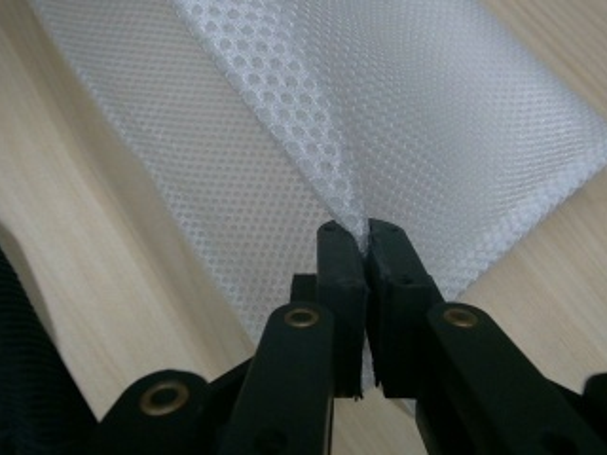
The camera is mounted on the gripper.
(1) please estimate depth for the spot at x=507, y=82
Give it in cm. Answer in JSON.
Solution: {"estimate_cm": 20.4}
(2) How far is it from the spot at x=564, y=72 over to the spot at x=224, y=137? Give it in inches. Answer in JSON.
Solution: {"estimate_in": 7.6}
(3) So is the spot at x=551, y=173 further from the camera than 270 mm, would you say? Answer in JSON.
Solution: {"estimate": false}
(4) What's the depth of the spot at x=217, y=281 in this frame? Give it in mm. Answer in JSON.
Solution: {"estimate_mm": 180}
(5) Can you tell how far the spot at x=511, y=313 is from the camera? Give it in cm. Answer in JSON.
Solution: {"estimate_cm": 18.6}
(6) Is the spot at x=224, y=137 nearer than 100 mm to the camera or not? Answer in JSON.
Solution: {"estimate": false}
